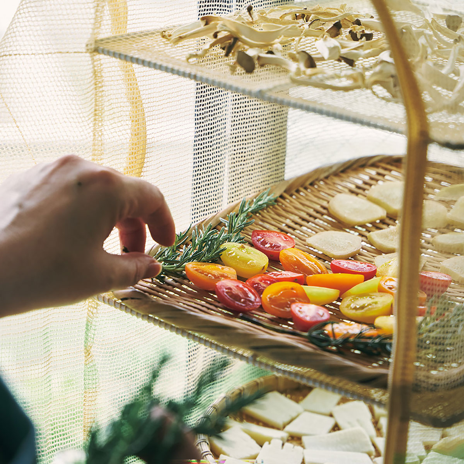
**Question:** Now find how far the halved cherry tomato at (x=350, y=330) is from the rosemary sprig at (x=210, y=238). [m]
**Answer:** ~0.139 m

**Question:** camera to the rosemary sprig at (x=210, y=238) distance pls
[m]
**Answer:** ~0.563 m

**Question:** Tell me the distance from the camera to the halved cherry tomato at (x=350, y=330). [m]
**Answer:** ~0.462 m

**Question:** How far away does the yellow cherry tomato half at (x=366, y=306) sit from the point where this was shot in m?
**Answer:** ~0.489 m

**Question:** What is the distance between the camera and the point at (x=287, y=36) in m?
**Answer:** ~0.491 m

